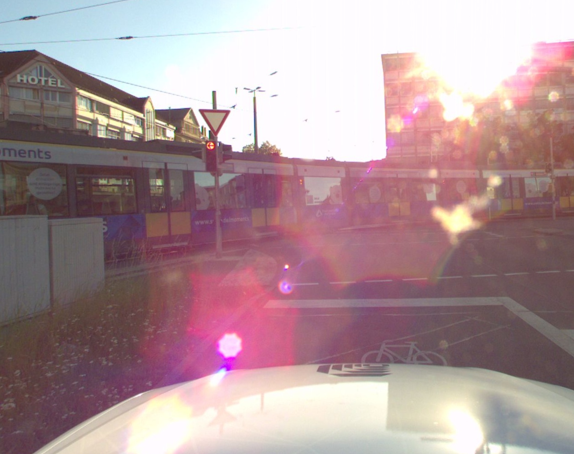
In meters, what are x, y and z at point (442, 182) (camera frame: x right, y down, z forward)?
(8.73, -2.42, 23.49)

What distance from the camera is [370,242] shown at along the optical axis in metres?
15.3

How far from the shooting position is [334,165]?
790 inches

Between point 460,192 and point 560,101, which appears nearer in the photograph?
point 460,192

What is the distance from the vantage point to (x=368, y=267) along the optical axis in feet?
31.6

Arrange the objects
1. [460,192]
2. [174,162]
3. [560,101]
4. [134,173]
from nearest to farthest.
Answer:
[134,173] < [174,162] < [460,192] < [560,101]

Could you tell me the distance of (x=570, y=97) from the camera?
156ft

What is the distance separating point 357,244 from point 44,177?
887 cm

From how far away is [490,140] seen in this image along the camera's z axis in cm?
4370

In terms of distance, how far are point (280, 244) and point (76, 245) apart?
33.2 ft

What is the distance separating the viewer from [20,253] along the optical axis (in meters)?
5.11

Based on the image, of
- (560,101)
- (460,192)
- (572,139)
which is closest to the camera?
(460,192)

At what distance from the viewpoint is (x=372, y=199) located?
2103 cm

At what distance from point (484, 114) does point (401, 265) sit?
43260 millimetres

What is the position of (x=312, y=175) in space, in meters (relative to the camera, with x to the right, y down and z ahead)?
(1.21, -2.18, 18.92)

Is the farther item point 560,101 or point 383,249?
point 560,101

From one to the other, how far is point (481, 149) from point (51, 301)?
48297mm

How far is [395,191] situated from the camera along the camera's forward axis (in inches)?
855

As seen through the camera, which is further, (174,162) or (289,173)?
(289,173)

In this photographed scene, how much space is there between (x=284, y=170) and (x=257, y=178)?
5.26 ft

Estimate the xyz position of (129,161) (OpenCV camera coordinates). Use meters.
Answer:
(-4.90, -2.08, 14.78)

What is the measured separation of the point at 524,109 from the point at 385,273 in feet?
166

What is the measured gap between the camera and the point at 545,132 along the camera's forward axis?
1705 inches
